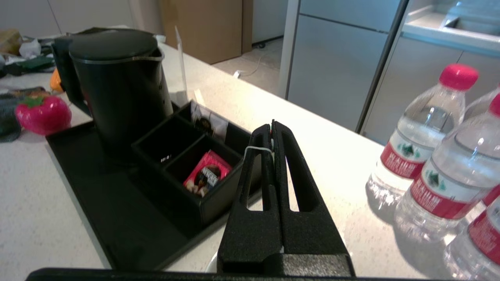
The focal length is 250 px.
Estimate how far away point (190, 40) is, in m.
2.59
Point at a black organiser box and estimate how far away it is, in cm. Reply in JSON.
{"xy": [170, 148], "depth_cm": 43.2}
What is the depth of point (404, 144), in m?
0.32
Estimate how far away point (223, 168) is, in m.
0.35
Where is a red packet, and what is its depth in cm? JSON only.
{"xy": [212, 169], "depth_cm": 35.7}
